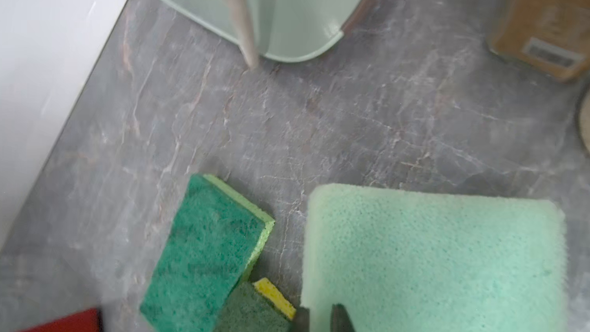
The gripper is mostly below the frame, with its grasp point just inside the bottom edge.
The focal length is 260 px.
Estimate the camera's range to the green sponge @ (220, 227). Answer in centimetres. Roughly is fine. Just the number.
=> 19
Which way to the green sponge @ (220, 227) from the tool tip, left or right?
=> left
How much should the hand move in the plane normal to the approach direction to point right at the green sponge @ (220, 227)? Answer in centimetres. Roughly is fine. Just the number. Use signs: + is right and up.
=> (-7, -3)
